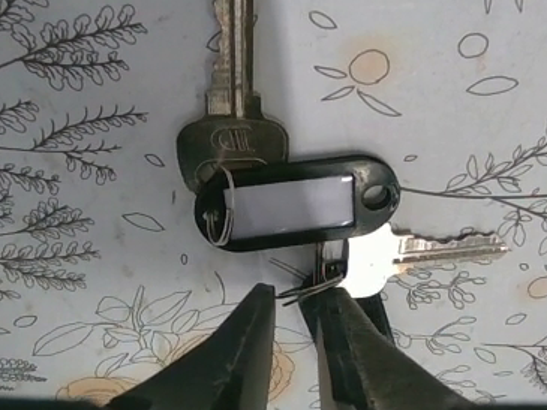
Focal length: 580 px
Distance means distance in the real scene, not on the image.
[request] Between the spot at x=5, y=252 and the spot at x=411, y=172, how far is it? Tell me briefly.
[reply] Estimated: 10.0 centimeters.
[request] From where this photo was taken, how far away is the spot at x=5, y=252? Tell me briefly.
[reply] The spot at x=5, y=252 sits about 14.4 centimeters away.
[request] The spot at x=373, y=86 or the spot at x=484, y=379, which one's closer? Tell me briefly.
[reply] Closer: the spot at x=373, y=86
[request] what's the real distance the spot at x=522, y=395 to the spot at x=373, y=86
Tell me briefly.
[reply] roughly 13.2 centimeters
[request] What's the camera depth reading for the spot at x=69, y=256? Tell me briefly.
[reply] The depth is 14.6 centimeters.
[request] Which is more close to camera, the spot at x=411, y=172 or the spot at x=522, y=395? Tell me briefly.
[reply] Should be the spot at x=411, y=172.
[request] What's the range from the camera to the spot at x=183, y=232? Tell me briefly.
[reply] It's about 14.4 centimeters away.
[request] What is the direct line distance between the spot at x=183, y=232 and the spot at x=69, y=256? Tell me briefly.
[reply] About 2.9 centimeters.
